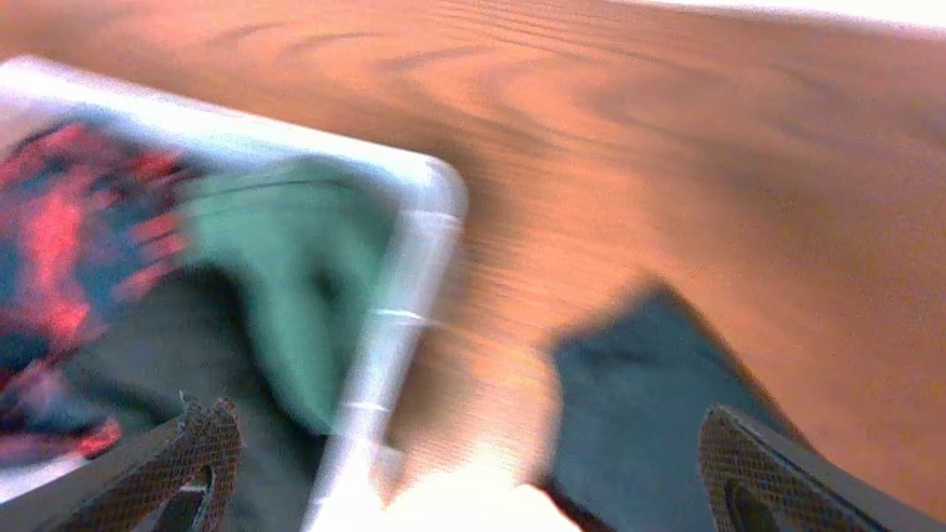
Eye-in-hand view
> What is the fingertip distance to the black garment at pixel x=645, y=370? Reply in plain English.
The black garment at pixel x=645, y=370 lies roughly 26.8 cm from the fingertips.
> Does reaching the dark green garment at pixel x=290, y=229 mean moving the hand left or right? Reply in plain English.
Horizontally, the dark green garment at pixel x=290, y=229 is offset from the gripper to the left.
> Given the gripper's current pointing direction, how far ahead of the fingertips is the dark green garment at pixel x=290, y=229? Reply in plain English.
In the gripper's forward direction, the gap from the tips to the dark green garment at pixel x=290, y=229 measures 18.4 cm.
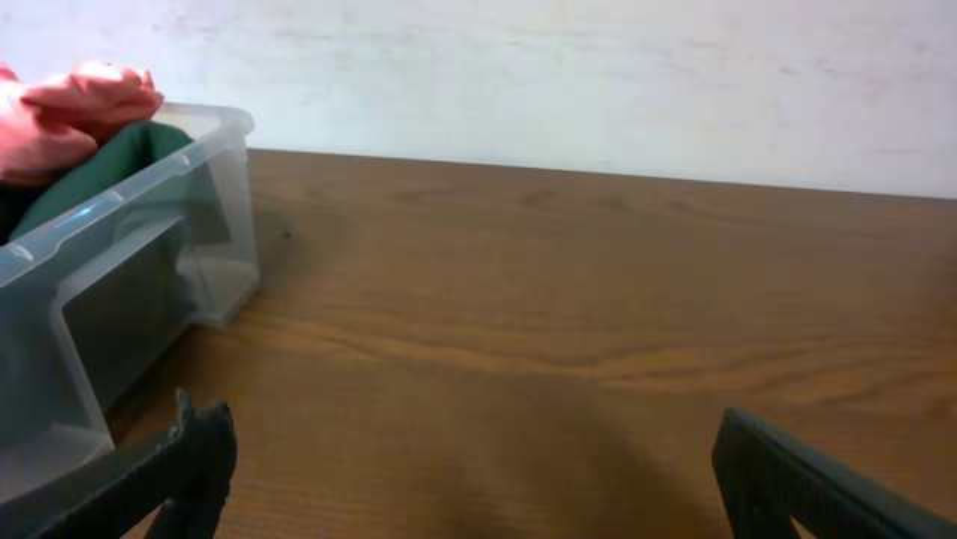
> What is the fingertip distance to the container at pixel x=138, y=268? Reply in plain English.
The container lies roughly 27.1 cm from the fingertips.
> Does reaching the pink garment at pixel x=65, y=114 mean moving the hand left or right? Reply in plain English.
Horizontally, the pink garment is offset from the gripper to the left.
> Given the gripper's current pointing direction, how far ahead of the fingertips is the pink garment? Reply in plain English.
In the gripper's forward direction, the gap from the tips to the pink garment measures 22.0 cm.
